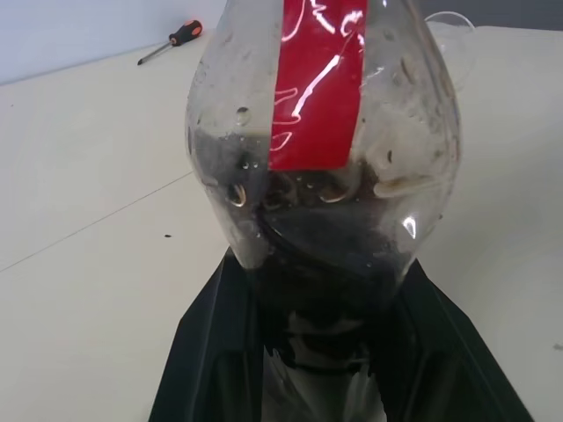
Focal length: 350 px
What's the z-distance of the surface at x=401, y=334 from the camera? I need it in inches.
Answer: 2.4 in
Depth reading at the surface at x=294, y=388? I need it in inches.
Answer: 2.8 in
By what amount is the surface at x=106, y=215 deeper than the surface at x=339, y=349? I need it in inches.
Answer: 6.1 in
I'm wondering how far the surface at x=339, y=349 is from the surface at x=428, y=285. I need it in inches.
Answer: 0.9 in
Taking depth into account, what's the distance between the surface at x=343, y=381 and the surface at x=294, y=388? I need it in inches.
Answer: 0.4 in
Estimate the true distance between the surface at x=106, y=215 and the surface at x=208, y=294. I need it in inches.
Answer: 7.2 in
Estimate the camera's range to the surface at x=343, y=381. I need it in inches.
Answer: 2.8 in
